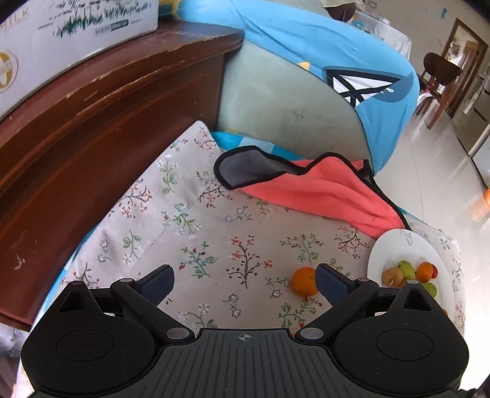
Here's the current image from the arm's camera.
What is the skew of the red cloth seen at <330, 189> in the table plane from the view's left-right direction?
13°
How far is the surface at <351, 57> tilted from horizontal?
85°
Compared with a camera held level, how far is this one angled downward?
48°
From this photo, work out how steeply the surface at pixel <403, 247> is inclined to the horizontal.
15°
